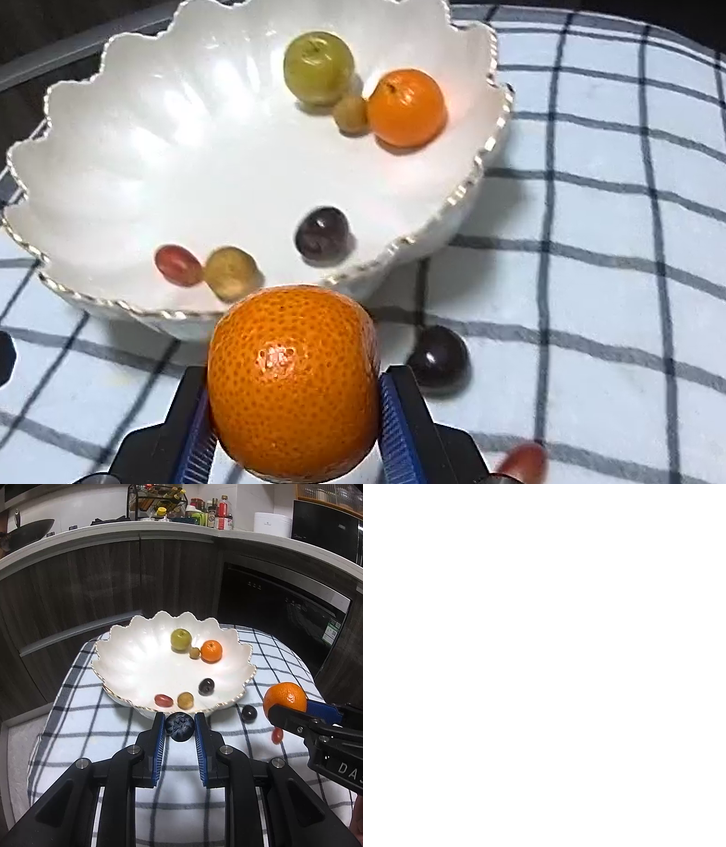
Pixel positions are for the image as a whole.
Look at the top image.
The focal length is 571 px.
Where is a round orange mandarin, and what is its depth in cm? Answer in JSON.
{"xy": [293, 384], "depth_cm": 10.3}
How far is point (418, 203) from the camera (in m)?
0.29
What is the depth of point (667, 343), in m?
0.21
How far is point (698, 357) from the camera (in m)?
0.20
